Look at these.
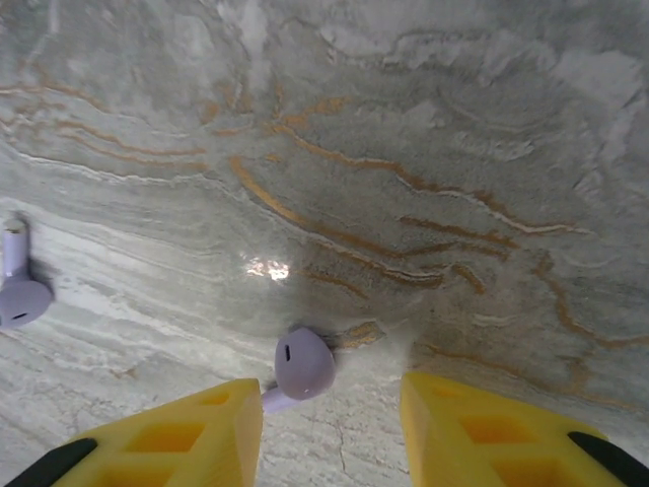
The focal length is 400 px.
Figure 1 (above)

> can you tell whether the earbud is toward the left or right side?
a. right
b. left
b
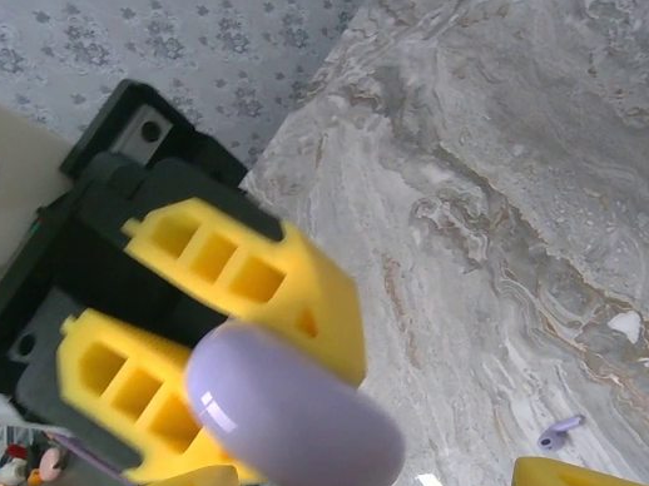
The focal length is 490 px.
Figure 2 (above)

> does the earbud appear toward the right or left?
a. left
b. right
b
